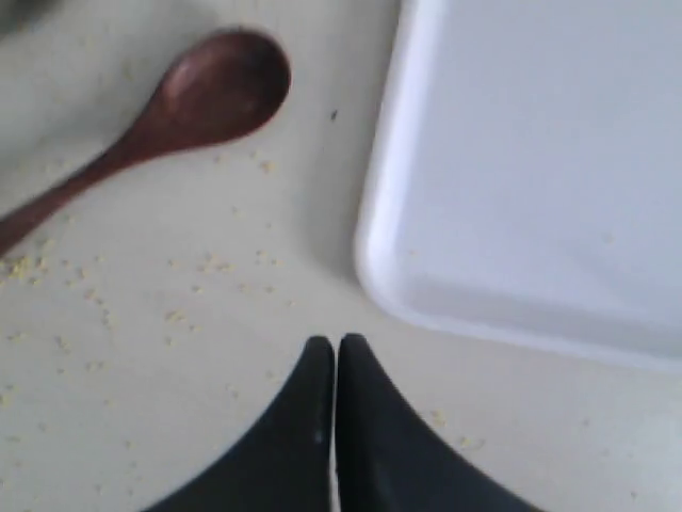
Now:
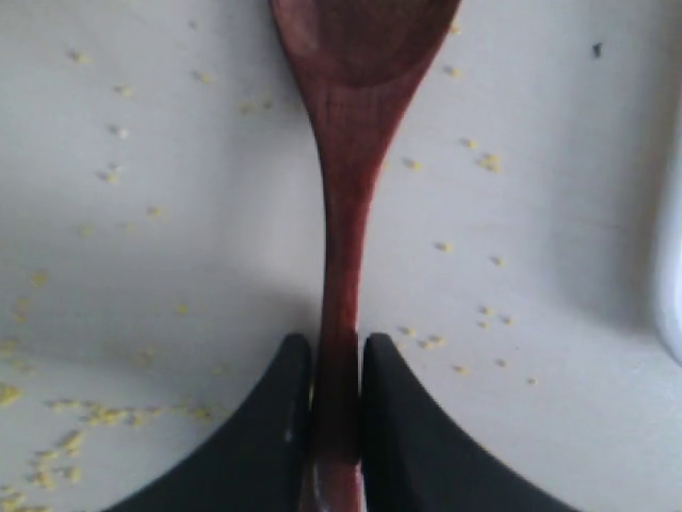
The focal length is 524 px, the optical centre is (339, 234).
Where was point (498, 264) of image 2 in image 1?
[269, 226]
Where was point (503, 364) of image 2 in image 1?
[271, 290]
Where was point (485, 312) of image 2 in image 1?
[259, 254]
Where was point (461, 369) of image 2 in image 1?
[243, 287]
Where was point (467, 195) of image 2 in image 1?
[253, 184]
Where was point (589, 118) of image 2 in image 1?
[328, 151]
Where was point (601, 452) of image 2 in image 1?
hidden
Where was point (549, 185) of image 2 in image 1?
[302, 185]
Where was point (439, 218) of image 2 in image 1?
[235, 194]
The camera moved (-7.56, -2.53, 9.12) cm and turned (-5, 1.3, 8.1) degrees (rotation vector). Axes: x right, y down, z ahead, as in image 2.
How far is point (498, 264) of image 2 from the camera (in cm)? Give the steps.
Same point in image 1: (269, 226)
Lens distortion: small
Without the rotation = (269, 226) rotated by (5, -1.3, -8.1) degrees = (253, 191)
Disparity in x = 253 - 498 = -245 px
Pixels from centre = 253 - 339 = -86 px
Depth = (focal length * move right - pixels from centre * move ahead) / disparity = (524 * (-7.56) - (-86) * 9.12) / (-245) = (-3961.44 - (-784.32)) / (-245) = -3177.12 / (-245) = 13.0 cm
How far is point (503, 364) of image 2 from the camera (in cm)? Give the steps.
Same point in image 1: (271, 290)
Lens distortion: small
Without the rotation = (271, 290) rotated by (5, -1.3, -8.1) degrees = (265, 254)
Disparity in x = 265 - 503 = -238 px
Pixels from centre = 265 - 339 = -74 px
Depth = (focal length * move right - pixels from centre * move ahead) / disparity = (524 * (-7.56) - (-74) * 9.12) / (-238) = (-3961.44 - (-674.88)) / (-238) = -3286.56 / (-238) = 13.8 cm
